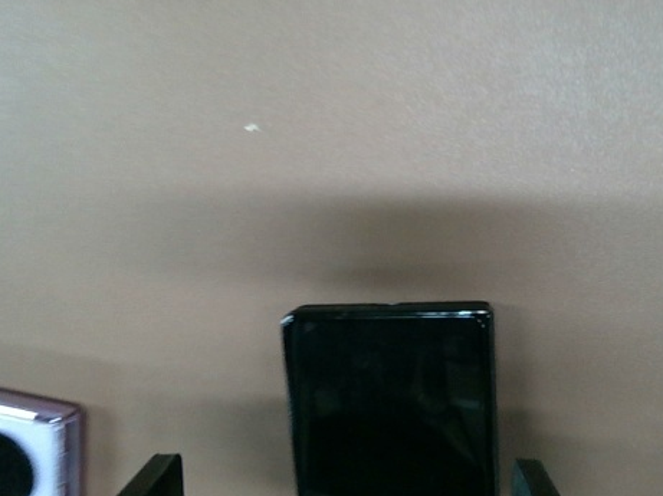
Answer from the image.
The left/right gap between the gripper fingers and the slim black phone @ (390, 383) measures 12 millimeters to the right.
